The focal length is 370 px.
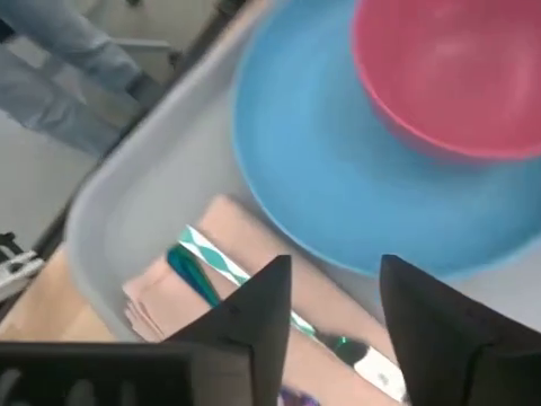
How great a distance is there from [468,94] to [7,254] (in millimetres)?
573

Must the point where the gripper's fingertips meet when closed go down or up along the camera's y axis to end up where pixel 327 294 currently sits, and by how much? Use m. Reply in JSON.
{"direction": "down", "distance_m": 0.046}

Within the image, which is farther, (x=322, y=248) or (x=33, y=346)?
(x=322, y=248)

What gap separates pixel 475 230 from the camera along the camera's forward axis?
0.797 feet

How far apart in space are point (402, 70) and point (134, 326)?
0.909ft

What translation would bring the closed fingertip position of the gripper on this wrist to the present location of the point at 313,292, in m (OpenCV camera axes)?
(0.012, 0.045, 0.154)

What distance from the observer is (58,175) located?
54.40 inches

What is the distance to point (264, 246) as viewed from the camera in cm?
27.8

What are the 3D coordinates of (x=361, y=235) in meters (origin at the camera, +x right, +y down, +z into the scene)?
(0.065, 0.023, 0.258)

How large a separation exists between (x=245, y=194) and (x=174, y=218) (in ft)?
0.203

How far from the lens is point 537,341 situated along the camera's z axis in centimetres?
5.6

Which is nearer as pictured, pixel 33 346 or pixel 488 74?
pixel 33 346

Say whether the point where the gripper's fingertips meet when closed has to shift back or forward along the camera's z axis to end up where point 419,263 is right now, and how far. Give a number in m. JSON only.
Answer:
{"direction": "forward", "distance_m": 0.135}

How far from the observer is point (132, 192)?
1.049ft

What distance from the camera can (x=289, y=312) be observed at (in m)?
0.095

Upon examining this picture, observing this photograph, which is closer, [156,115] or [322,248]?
[322,248]

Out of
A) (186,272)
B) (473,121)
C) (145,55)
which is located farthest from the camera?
(145,55)

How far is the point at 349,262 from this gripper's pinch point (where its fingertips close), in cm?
14.0

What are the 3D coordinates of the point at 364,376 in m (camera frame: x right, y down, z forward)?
(0.064, 0.117, 0.242)

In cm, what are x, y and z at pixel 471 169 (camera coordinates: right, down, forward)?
(14.6, -2.4, 25.5)

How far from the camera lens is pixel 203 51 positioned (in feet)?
1.108

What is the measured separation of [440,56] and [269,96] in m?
0.132

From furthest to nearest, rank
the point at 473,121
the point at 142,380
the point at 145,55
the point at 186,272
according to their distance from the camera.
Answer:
the point at 145,55, the point at 186,272, the point at 473,121, the point at 142,380

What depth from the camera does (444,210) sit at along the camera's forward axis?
0.828ft

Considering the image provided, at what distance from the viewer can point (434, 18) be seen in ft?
0.809

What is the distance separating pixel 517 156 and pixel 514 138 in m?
0.049

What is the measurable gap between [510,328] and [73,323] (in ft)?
1.083
